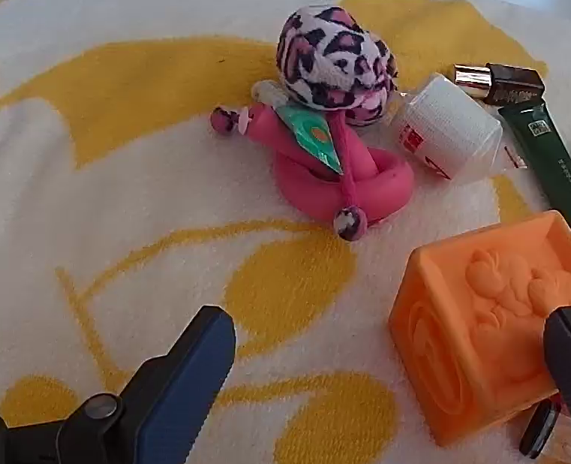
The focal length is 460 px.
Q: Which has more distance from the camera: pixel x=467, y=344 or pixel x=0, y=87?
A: pixel x=0, y=87
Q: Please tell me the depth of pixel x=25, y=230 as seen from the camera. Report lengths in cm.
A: 18.5
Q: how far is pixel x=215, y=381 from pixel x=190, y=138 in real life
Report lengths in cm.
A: 14.3
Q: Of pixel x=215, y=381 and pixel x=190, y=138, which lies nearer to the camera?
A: pixel x=215, y=381
